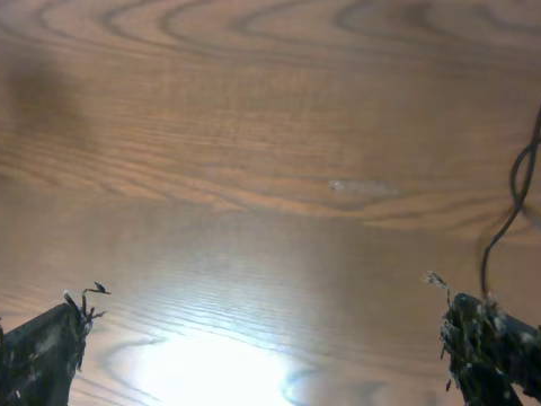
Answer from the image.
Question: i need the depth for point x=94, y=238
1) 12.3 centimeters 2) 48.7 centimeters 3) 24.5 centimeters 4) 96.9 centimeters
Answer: 2)

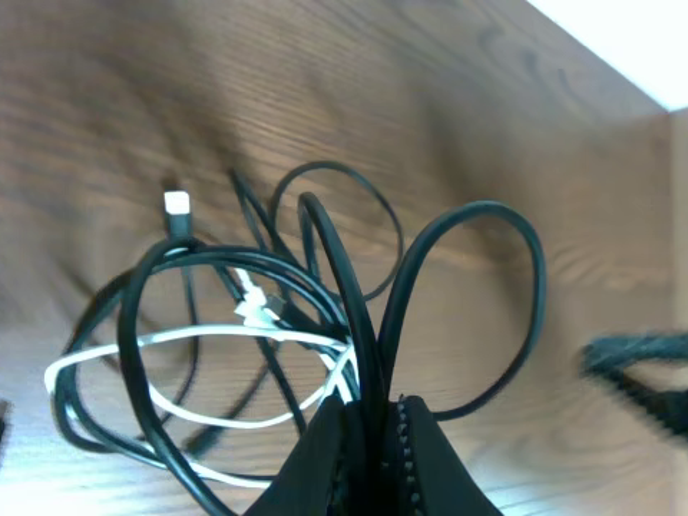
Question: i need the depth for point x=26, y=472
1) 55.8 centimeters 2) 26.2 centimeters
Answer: 2)

